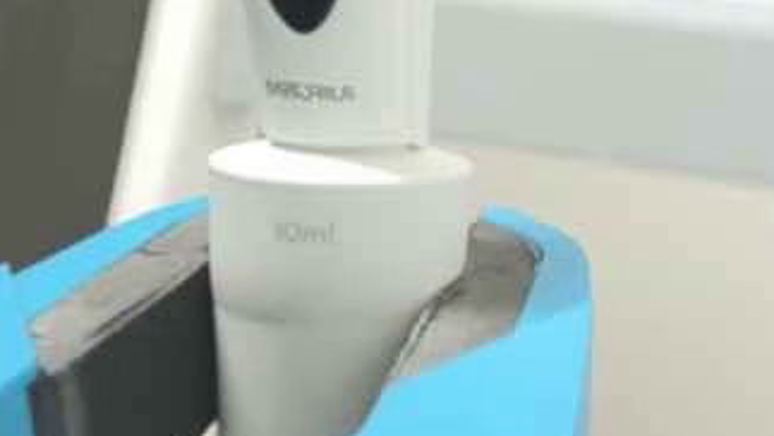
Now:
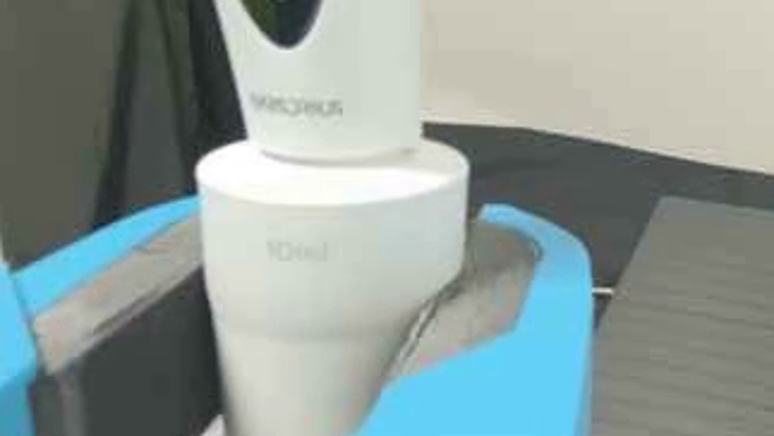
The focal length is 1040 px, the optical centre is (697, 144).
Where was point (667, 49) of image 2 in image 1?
[659, 383]
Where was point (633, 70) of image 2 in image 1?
[625, 401]
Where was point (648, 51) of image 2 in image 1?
[641, 384]
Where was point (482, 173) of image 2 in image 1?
out of view
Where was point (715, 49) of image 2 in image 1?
[703, 386]
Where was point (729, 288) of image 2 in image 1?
out of view
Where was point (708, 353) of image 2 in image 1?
out of view
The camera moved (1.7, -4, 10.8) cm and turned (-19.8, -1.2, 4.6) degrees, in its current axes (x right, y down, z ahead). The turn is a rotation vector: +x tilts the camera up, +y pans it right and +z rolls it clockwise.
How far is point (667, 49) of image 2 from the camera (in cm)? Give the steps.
In image 1: (659, 383)
Lens distortion: small
With the camera's turn undone = (659, 383) rotated by (19.8, 1.2, -4.6) degrees = (686, 21)
Shift in y = 21 − 49 = -28 px
Pixels from centre = 21 − 144 = -123 px
Depth = (focal length × move down − pixels from centre × move ahead) ÷ shift = (1040 × (-4) − (-123) × 10.8) ÷ (-28) = (-4160 − (-1328.4)) ÷ (-28) = -2831.6 ÷ (-28) = 101.1 cm
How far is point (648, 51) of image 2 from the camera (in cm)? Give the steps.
In image 1: (641, 384)
Lens distortion: small
With the camera's turn undone = (641, 384) rotated by (19.8, 1.2, -4.6) degrees = (669, 23)
Shift in y = 23 − 51 = -28 px
Pixels from centre = 23 − 144 = -121 px
Depth = (focal length × move down − pixels from centre × move ahead) ÷ shift = (1040 × (-4) − (-121) × 10.8) ÷ (-28) = (-4160 − (-1306.8)) ÷ (-28) = -2853.2 ÷ (-28) = 101.9 cm
